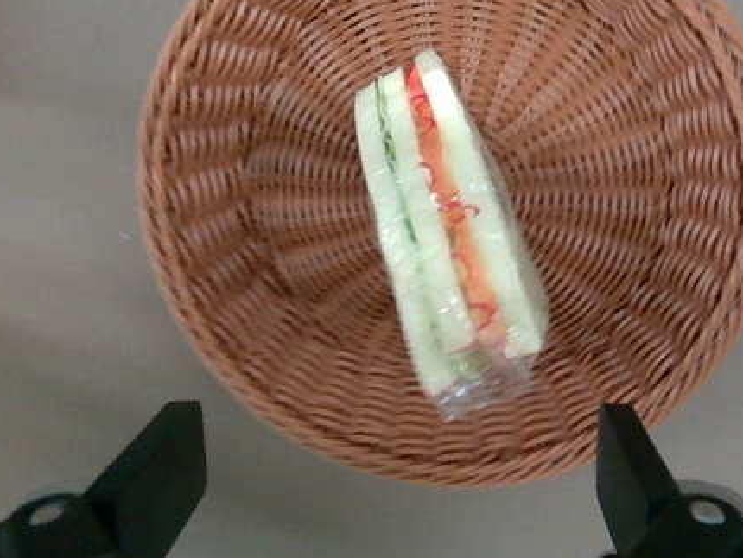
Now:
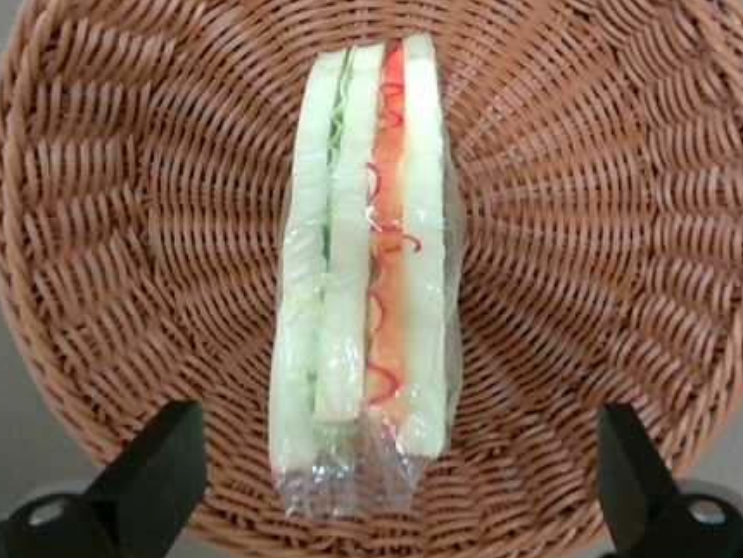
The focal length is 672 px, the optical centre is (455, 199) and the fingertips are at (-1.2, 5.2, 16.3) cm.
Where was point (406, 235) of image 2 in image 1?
[466, 205]
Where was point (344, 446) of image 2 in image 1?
[470, 363]
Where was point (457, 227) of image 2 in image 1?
[502, 185]
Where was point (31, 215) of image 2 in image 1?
[181, 239]
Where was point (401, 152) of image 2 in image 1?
[442, 146]
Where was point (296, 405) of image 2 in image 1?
[428, 347]
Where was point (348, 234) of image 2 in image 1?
[423, 219]
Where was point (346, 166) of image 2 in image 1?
[406, 170]
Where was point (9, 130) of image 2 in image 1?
[155, 179]
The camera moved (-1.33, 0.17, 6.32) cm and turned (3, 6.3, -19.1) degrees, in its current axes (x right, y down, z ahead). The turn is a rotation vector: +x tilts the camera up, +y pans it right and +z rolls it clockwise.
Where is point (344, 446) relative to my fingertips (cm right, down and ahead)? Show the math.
In image 1: (470, 363)
Lens distortion: small
Without the rotation = (470, 363) rotated by (-3, -6.3, 19.1) degrees = (335, 385)
Shift in y = 385 − 446 = -61 px
Pixels from centre = 385 − 199 = 186 px
Depth = (focal length × move down − pixels from centre × move ahead) / shift = (672 × 0.17 − 186 × 6.32) / (-61) = (114.24 − 1175.52) / (-61) = -1061.28 / (-61) = 17.4 cm
Right of the camera = (x − centre x) × depth / focal length = (344 − 455) × 17.4 / 672 = -2.9 cm
Down from the camera = (y − centre y) × depth / focal length = (446 − 199) × 17.4 / 672 = 6.4 cm
From the fingertips = (right, down, depth) − fingertips = (-2.9, 6.4, 17.4) − (-1.2, 5.2, 16.3) = (-1.7, 1.2, 1.1) cm
Would closing now pinch that exact spot? maybe
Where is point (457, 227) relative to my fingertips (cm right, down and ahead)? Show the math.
In image 1: (502, 185)
Lens distortion: small
Without the rotation = (502, 185) rotated by (-3, -6.3, 19.1) degrees = (426, 224)
Shift in x = 426 − 457 = -31 px
Pixels from centre = 426 − 455 = -29 px
Depth = (focal length × move right − pixels from centre × move ahead) / shift = (672 × (-1.33) − (-29) × 6.32) / (-31) = (-893.76 − (-183.28)) / (-31) = -710.48 / (-31) = 22.9 cm
Right of the camera = (x − centre x) × depth / focal length = (457 − 455) × 22.9 / 672 = 0.1 cm
Down from the camera = (y − centre y) × depth / focal length = (227 − 199) × 22.9 / 672 = 1.0 cm
From the fingertips = (right, down, depth) − fingertips = (0.1, 1.0, 22.9) − (-1.2, 5.2, 16.3) = (1.3, -4.2, 6.6) cm
Would closing now pinch that exact spot? no
